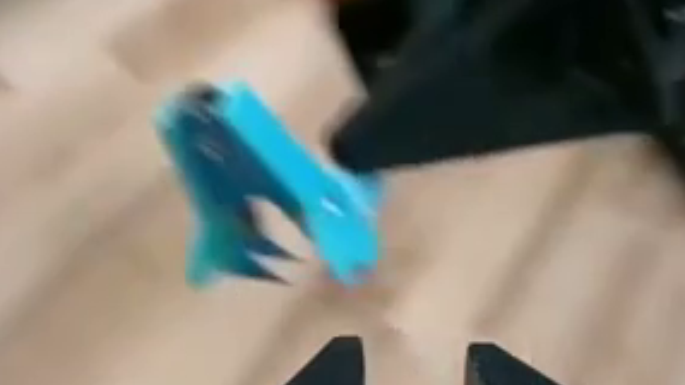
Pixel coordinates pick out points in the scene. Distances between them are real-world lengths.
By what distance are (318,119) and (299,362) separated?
157mm

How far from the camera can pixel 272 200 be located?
0.552ft

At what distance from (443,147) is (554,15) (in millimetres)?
42

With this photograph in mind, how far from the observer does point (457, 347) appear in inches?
19.08

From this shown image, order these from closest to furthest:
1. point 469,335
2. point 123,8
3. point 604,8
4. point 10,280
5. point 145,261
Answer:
point 604,8 < point 10,280 < point 145,261 < point 123,8 < point 469,335

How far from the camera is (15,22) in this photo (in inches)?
15.93

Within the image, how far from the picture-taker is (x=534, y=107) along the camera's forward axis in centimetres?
19.5

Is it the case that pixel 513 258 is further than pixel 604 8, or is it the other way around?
pixel 513 258

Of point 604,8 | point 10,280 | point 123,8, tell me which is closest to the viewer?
point 604,8

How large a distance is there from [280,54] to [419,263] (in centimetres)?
15.8

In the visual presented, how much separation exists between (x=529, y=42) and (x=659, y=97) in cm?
3.3

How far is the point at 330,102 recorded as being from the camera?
50.4cm

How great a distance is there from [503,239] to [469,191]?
4.1 centimetres

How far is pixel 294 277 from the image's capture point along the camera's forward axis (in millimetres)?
438

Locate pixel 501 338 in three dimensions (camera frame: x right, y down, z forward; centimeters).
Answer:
(10.4, 9.6, 50.8)

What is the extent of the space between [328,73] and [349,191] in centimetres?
34.3

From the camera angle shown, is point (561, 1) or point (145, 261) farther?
point (145, 261)

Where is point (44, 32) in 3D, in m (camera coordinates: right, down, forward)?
(-0.155, -0.083, 0.411)

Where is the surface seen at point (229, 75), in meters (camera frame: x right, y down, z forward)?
(-0.067, -0.068, 0.467)

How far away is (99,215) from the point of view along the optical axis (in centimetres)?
38.9

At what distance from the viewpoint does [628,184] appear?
0.651 m

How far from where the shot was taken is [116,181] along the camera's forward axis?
40.1 centimetres

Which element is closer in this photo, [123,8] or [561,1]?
[561,1]
